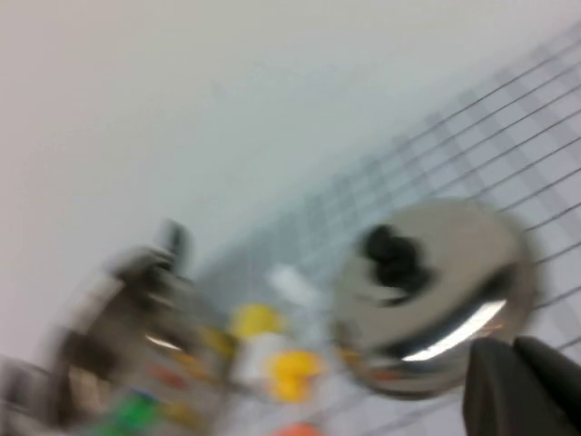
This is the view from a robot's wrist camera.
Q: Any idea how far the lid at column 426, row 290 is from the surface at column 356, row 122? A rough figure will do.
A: Around 13in.
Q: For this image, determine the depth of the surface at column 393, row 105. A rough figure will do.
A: Around 29in.
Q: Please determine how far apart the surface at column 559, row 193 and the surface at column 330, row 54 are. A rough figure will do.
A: Around 13in.
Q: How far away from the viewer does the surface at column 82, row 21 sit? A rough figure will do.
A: Around 26in.
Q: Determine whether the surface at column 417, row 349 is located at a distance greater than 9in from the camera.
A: Yes.
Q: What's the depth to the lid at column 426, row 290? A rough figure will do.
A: Around 18in.
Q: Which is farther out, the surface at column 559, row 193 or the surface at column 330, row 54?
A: The surface at column 330, row 54.
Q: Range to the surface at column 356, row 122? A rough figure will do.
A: Around 29in.
